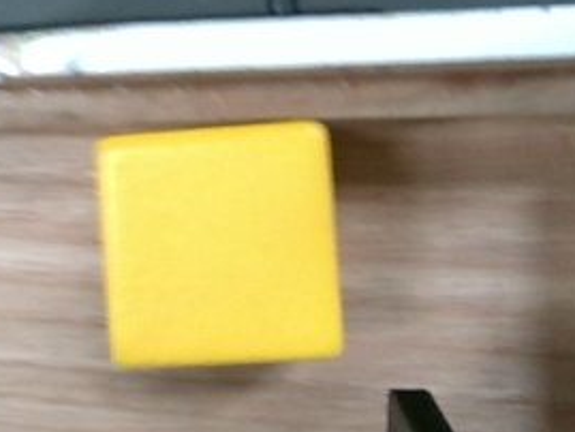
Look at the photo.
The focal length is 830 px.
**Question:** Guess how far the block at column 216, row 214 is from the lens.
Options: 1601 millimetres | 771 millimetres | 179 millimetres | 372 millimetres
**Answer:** 179 millimetres

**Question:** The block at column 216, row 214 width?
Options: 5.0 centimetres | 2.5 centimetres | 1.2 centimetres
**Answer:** 5.0 centimetres

